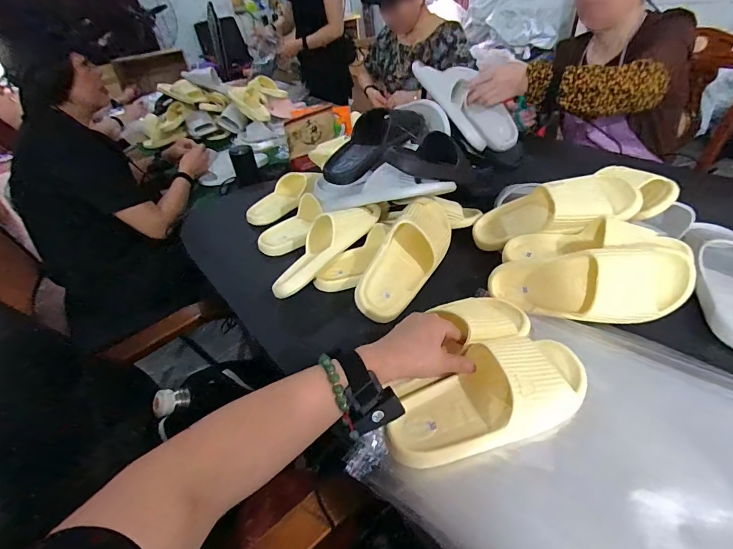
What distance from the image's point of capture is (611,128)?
3.410 ft

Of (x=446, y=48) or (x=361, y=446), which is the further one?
(x=446, y=48)

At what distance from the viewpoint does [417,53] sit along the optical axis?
1501 millimetres

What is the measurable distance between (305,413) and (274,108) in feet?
5.15

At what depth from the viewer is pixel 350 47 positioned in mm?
2014

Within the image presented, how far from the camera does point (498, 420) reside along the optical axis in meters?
0.42

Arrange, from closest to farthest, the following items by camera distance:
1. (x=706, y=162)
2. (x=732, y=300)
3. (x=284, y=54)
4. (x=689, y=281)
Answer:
(x=689, y=281) → (x=732, y=300) → (x=706, y=162) → (x=284, y=54)

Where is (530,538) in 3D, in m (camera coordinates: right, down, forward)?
(0.156, 0.252, 0.357)

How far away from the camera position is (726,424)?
39.0 centimetres

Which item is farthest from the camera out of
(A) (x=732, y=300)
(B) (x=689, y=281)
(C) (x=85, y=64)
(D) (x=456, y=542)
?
(C) (x=85, y=64)

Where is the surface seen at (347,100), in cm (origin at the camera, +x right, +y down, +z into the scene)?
(-11.2, -103.0, 220.9)

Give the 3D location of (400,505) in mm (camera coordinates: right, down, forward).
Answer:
(36, 244, 395)

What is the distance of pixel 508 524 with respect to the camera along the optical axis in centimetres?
36.8

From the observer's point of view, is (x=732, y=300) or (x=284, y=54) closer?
(x=732, y=300)

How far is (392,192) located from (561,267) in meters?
0.30

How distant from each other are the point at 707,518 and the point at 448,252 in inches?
18.11

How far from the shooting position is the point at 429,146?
2.376ft

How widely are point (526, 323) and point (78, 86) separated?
1.26 meters

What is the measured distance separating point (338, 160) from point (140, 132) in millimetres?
1572

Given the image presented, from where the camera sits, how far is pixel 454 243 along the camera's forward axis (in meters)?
0.70

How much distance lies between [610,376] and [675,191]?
13.10 inches

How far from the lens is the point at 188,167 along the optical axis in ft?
4.08

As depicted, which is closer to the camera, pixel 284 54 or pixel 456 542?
pixel 456 542
